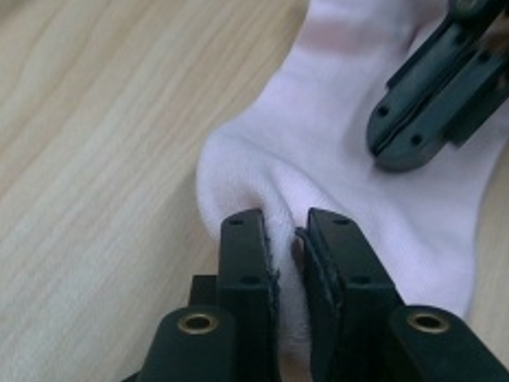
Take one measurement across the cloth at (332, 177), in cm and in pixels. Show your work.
Actual size ~ 9.0 cm
Opposite edges: (244, 112), (472, 280)
Size in pixels = sqrt((472 - 244)**2 + (280 - 112)**2) = 283 px
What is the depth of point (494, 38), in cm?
13.5
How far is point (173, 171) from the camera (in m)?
0.15
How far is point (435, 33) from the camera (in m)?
0.14
